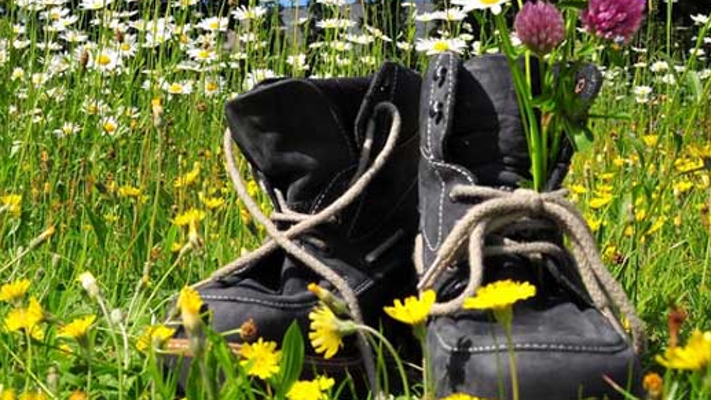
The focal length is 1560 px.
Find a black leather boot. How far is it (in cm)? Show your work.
Location: (322, 206)
Opposite edges: (305, 369), (355, 77)
Size in the image = √((355 - 305)² + (369 - 77)²) = 296 px
Physical size ≈ 17.4 cm
Distance = focal length · physical size / size in the image = 1560 · 17.4 / 296 = 91.7 cm
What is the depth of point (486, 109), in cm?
87.3
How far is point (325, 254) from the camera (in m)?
0.91
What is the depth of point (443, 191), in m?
0.86
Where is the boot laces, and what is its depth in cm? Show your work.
Location: (497, 241)
Opposite edges: (420, 238), (642, 323)
Size in the image = √((642 - 420)² + (323 - 238)²) = 238 px
Physical size ≈ 12.6 cm
Distance = focal length · physical size / size in the image = 1560 · 12.6 / 238 = 82.6 cm
